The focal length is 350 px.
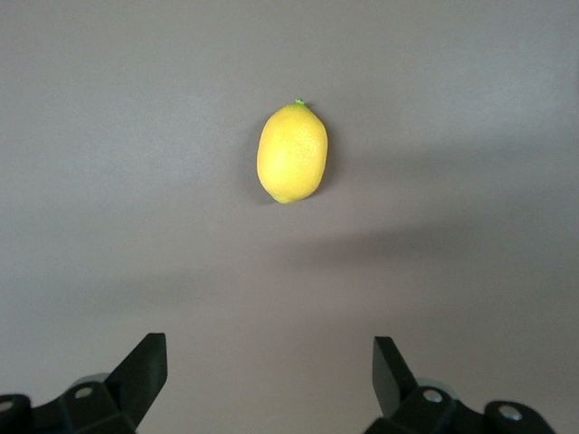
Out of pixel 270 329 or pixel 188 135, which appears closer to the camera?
pixel 188 135

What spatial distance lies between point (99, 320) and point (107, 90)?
9.70 inches

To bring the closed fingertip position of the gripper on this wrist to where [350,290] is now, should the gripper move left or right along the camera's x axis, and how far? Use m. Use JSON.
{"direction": "right", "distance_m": 0.072}

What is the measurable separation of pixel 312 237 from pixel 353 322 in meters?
0.105

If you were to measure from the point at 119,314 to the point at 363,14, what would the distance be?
39.6 cm

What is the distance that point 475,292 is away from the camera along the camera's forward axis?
14.50 inches

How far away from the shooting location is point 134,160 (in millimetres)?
353

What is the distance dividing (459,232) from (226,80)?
0.908 feet

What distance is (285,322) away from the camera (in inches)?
15.04

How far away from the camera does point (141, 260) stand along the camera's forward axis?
0.374m

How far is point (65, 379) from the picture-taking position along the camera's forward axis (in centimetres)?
40.6

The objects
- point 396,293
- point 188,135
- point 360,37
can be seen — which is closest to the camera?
point 360,37

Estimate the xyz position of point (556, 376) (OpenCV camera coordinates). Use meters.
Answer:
(0.292, 0.172, 0.384)

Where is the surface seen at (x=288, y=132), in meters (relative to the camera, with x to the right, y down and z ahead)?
(-0.003, -0.073, 0.289)

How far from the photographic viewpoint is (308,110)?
0.305 metres

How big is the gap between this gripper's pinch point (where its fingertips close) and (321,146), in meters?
0.187

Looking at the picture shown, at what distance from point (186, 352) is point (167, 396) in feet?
0.209

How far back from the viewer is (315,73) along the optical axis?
0.332m

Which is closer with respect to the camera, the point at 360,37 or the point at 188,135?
the point at 360,37

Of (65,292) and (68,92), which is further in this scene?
(65,292)

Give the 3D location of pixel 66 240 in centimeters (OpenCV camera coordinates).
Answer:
(-24.2, 2.2, 37.3)

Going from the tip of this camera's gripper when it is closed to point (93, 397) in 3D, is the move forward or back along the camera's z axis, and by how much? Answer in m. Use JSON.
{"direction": "back", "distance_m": 0.058}

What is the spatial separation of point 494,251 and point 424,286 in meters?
0.079

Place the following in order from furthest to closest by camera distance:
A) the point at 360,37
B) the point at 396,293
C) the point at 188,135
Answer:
the point at 396,293
the point at 188,135
the point at 360,37

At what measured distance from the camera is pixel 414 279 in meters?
0.368

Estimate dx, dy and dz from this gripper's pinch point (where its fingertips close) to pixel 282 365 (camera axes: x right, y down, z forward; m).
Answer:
(-0.001, 0.101, 0.228)

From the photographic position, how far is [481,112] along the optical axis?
333mm
